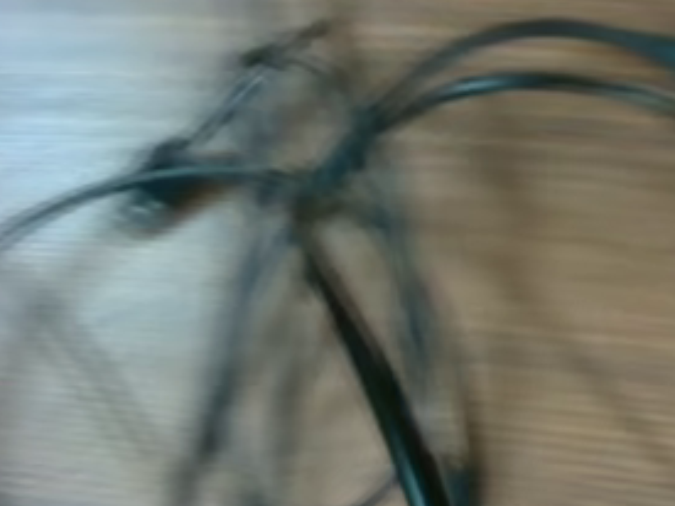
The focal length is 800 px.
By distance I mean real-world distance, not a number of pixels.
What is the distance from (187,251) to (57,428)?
0.065 metres

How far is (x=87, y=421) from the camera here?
0.786ft

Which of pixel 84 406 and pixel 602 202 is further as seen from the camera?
pixel 84 406

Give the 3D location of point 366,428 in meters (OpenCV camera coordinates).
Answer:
(0.009, 0.048, 0.217)

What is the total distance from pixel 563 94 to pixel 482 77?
0.022m

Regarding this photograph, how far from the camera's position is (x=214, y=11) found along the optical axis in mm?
230

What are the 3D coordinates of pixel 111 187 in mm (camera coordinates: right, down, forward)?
(-62, -18, 238)

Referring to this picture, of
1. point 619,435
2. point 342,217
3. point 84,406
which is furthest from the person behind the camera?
point 84,406

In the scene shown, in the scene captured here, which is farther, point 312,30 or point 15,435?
point 15,435

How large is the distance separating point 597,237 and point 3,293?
170mm

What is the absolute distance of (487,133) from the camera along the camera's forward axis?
0.209 m

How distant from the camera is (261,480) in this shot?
0.738 feet

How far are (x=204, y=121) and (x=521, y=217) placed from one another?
0.092 metres

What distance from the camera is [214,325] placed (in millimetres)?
229

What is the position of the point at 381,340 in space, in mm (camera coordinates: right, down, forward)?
(13, 24, 216)

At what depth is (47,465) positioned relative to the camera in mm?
243

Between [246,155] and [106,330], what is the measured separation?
64mm

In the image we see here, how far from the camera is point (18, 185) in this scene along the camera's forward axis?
24.6 cm

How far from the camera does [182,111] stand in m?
0.233

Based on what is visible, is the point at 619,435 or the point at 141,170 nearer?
the point at 619,435

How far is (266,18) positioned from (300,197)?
0.165 ft

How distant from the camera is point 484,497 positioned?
208 millimetres

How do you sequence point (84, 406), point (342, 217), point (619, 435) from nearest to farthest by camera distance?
point (619, 435), point (342, 217), point (84, 406)
